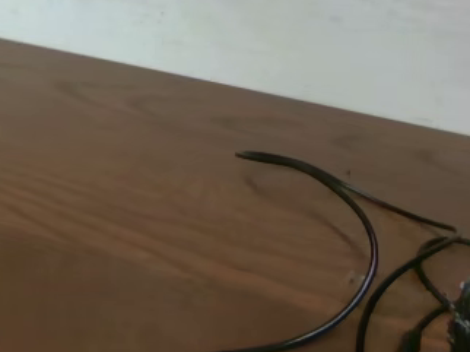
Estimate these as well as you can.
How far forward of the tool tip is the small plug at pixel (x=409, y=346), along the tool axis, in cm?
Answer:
Approximately 14.8 cm.
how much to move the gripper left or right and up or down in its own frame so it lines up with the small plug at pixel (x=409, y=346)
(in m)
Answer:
0.127 m to the right, 0.161 m down.
